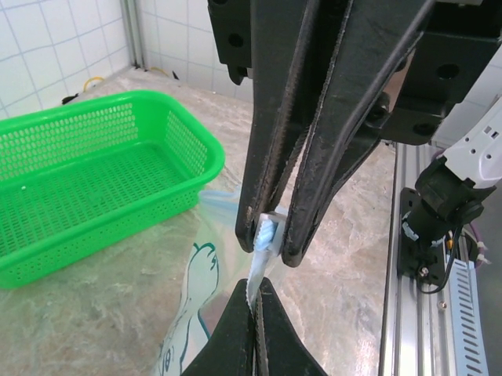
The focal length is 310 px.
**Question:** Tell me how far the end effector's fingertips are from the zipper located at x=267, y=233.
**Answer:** Measured from the fingertips, the zipper located at x=267, y=233 is 2.6 centimetres away.

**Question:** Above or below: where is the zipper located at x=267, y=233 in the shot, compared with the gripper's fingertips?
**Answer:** The zipper located at x=267, y=233 appears above the gripper's fingertips in the shot.

